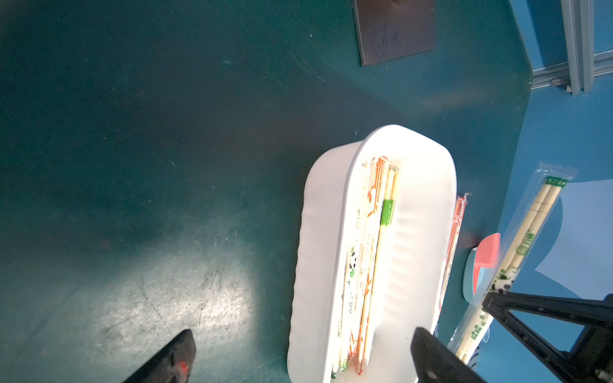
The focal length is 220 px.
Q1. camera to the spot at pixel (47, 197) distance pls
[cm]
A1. Roughly 10.1 centimetres from the viewpoint.

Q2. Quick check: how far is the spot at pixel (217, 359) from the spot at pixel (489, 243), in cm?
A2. About 53.9 centimetres.

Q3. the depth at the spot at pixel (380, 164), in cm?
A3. Roughly 21.7 centimetres.

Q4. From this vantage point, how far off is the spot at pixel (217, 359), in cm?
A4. 15.8 centimetres or so.

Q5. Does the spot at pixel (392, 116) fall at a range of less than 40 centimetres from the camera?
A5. Yep

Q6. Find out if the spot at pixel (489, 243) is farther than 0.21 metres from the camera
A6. Yep

